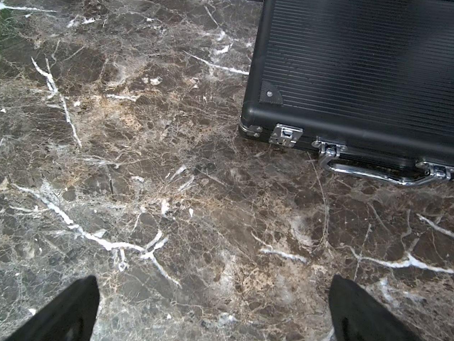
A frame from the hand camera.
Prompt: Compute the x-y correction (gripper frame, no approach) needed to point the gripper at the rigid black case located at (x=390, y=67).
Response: 19.2 cm to the right; 4.7 cm up

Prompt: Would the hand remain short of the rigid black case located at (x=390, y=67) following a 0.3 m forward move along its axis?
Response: no

